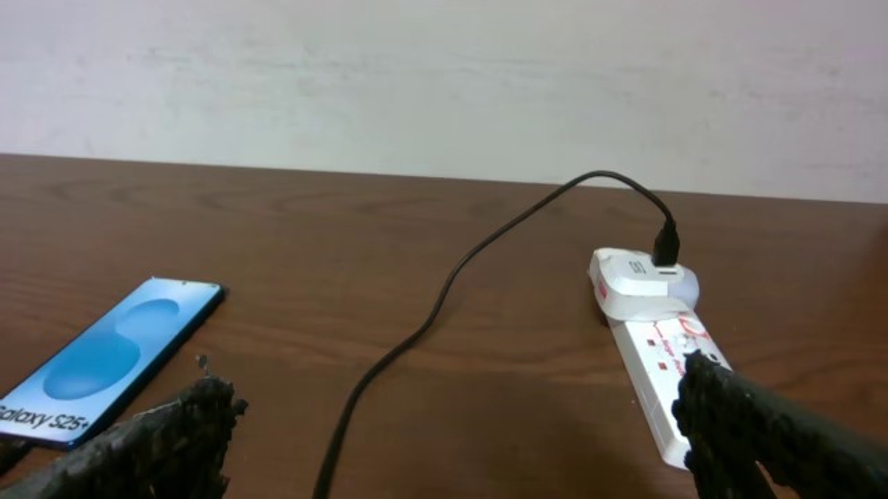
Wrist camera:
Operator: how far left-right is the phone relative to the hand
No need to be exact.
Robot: 233 mm left
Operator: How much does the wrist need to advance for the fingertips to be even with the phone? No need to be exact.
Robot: Approx. 138 mm
